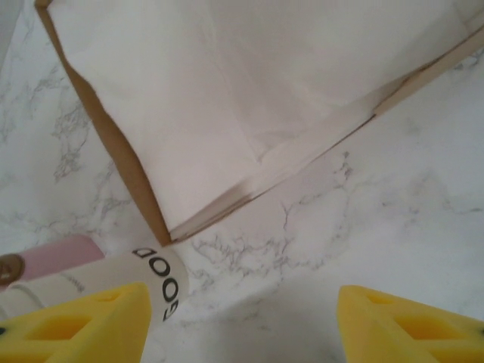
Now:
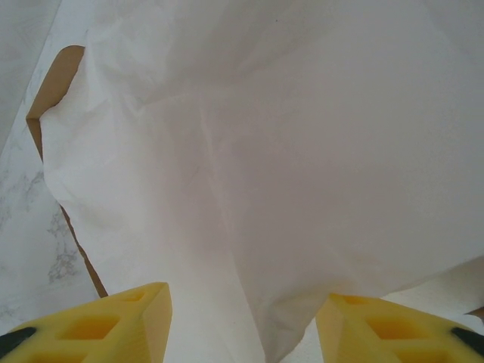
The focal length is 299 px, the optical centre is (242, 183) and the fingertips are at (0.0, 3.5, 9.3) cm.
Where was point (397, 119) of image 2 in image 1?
out of view
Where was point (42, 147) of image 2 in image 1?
[57, 34]
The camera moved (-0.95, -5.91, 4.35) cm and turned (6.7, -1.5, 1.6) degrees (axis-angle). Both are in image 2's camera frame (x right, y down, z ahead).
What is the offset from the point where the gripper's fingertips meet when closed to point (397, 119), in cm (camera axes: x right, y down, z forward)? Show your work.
Same point in image 1: out of view, so can't triangulate
Depth by eye ≈ 10.0 cm
Right of the camera = (x - centre x) · depth / focal length = (397 - 242) · 10.0 / 299 = 5.2 cm
Down from the camera = (y - centre y) · depth / focal length = (119 - 183) · 10.0 / 299 = -2.1 cm
Offset = (right, down, depth) - fingertips = (5.2, -2.1, 10.0) - (0.0, 3.5, 9.3) = (5.2, -5.6, 0.7) cm
Is that point where the fingertips would close? no
